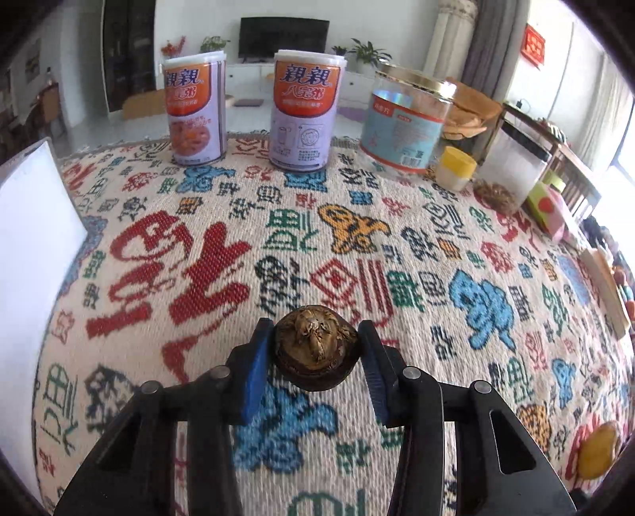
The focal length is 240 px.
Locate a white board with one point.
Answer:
(31, 258)

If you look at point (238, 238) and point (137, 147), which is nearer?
point (238, 238)

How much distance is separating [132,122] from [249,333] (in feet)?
9.229

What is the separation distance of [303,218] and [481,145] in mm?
2381

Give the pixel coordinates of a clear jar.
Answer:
(405, 119)

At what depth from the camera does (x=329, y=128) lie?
0.672ft

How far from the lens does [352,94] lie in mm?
2017

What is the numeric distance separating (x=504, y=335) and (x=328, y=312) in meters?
0.151

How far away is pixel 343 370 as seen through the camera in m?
0.094

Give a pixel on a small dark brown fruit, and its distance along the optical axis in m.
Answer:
(313, 337), 0.093 m

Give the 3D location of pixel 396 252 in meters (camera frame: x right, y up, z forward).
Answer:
(0.063, 0.008, 0.181)

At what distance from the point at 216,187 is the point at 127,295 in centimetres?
12.4

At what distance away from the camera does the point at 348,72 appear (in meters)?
1.855

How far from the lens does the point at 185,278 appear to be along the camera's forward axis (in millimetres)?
142

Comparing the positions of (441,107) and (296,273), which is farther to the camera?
(441,107)

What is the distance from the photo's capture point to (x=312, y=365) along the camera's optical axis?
0.090m

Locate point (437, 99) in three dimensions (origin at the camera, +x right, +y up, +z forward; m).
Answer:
(0.124, 0.164, 0.184)

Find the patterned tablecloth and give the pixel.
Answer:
[222, 254]

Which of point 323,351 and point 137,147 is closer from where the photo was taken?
point 323,351

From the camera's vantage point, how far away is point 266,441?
92mm

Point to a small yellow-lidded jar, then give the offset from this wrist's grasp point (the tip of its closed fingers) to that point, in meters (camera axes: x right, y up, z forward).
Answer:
(456, 169), offset (0.170, 0.147, 0.112)

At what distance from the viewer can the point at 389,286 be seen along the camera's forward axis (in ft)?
0.523
